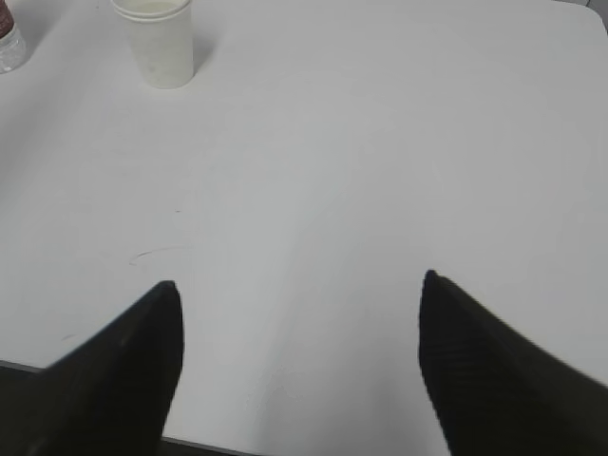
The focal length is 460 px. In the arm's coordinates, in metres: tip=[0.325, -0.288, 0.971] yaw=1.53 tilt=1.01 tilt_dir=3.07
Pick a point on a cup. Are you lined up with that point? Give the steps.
Cup: pixel (159, 24)
Going straight down, the gripper lands at: (280, 433)
Offset right in the image: about -0.110 m
Offset up in the image: about 0.324 m
Image right, in the arm's axes = (cos(yaw), sin(yaw)) = (cos(1.53), sin(1.53)) = (0.041, 0.999)
Image up, in the arm's axes = (-sin(yaw), cos(yaw)) = (-0.999, 0.041)
Move = offset right * image right + offset up * image up = -0.110 * (0.041, 0.999) + 0.324 * (-0.999, 0.041) = (-0.328, -0.097) m
New position = tip + move = (0.325, -0.288) + (-0.328, -0.097) = (-0.003, -0.385) m
Length of the move = sqrt((-0.328)^2 + (-0.097)^2) = 0.342 m
Lined up (within 0.02 m)? 0.342 >= 0.02, so no
